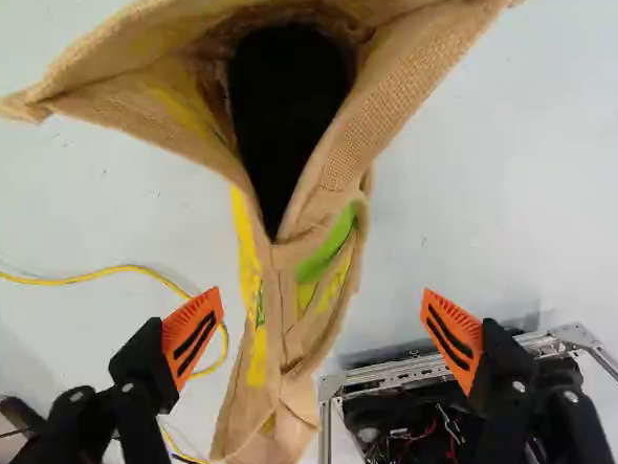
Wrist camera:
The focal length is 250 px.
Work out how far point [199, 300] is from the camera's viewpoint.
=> About 6.3 inches from the camera.
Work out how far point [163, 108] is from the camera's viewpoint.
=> About 5.4 inches from the camera.
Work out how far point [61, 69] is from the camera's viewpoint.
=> About 3.7 inches from the camera.
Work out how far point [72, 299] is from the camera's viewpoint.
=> About 23.3 inches from the camera.
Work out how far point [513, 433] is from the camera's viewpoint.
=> About 3.2 inches from the camera.
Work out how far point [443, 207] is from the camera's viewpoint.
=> About 17.0 inches from the camera.
